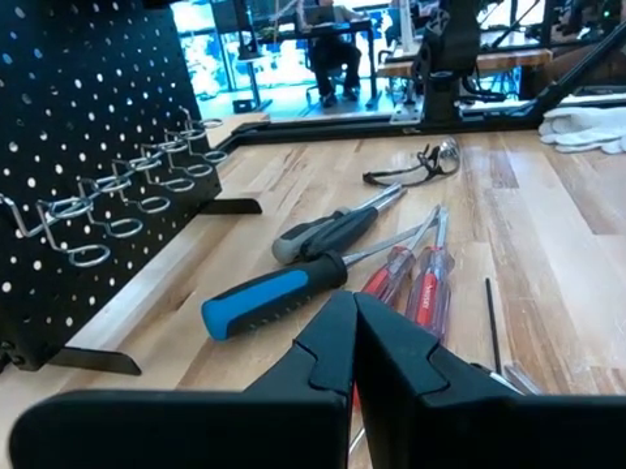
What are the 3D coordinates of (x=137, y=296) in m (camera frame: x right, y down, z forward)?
(-0.176, 0.062, 0.422)

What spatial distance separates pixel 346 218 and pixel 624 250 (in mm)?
250

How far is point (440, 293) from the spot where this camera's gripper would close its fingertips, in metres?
0.247

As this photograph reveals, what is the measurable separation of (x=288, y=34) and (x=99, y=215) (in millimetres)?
3719

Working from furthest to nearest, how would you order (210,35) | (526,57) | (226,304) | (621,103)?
1. (210,35)
2. (526,57)
3. (621,103)
4. (226,304)

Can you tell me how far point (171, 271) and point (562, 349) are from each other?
366mm

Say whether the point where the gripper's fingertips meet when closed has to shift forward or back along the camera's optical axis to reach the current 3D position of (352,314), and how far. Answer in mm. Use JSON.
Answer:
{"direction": "back", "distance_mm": 20}

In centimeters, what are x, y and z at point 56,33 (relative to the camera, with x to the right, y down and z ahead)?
(-19.0, -14.9, 31.1)

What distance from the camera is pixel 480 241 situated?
1.344ft

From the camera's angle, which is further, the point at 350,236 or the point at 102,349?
the point at 350,236

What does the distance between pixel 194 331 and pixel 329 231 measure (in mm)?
156

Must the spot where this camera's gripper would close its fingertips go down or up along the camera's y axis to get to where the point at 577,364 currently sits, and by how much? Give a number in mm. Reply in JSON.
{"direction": "down", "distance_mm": 64}

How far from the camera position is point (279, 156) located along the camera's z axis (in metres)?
0.717

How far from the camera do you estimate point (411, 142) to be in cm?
67.2

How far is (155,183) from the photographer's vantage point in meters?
0.411

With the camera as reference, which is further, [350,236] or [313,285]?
[350,236]

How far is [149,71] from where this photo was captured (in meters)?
0.409

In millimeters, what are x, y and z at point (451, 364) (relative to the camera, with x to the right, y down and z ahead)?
(22, 21, 67)

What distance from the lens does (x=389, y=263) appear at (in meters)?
0.370

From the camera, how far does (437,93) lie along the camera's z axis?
2.209ft

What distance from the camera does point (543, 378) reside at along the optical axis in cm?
26.7

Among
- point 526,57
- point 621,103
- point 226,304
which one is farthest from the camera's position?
point 526,57

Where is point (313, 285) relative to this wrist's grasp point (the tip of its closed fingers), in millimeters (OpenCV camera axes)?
(-10, 23, 244)

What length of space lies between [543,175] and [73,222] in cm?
50.0

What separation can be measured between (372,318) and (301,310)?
28.1 centimetres

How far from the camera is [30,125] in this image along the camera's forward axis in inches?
11.48
